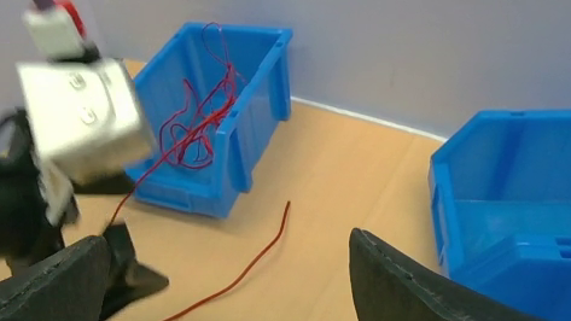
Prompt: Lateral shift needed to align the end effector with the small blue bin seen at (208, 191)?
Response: left 2.9 cm

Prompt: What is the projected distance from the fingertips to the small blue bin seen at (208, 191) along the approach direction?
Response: 22.4 cm

